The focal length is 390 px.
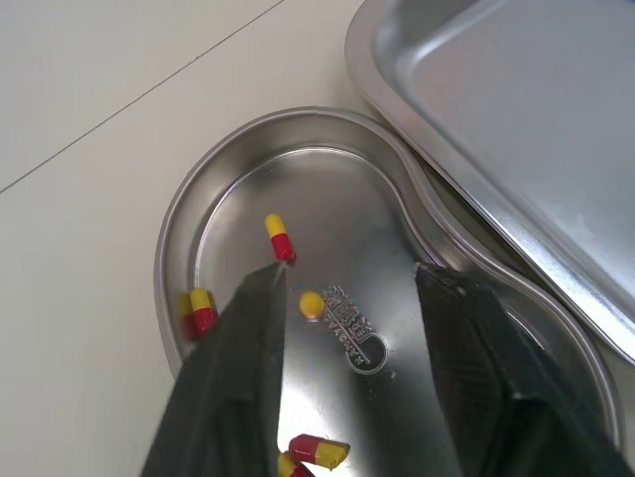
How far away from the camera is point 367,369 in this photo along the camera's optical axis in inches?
5.73

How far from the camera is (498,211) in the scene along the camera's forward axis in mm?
135

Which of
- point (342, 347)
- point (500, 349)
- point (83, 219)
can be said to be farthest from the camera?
point (83, 219)

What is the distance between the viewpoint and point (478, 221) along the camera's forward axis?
14.0cm

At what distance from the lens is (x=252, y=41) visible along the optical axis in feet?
0.719

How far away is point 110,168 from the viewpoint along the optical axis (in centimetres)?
20.2

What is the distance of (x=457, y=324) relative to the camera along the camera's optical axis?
0.074 metres

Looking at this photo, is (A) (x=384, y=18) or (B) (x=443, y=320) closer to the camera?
(B) (x=443, y=320)

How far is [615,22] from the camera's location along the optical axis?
18.6cm

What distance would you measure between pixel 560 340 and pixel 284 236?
107mm

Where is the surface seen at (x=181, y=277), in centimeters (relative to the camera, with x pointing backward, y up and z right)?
(-16.4, -1.6, -5.8)

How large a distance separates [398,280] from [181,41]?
0.632ft

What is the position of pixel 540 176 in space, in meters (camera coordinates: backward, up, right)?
(-0.165, 0.027, 0.094)

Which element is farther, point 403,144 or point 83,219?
point 83,219

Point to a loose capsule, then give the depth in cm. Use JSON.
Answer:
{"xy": [313, 305], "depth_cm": 15.8}

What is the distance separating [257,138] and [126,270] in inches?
3.31

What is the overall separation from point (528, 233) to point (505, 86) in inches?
3.53

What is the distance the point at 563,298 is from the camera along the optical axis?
0.404ft
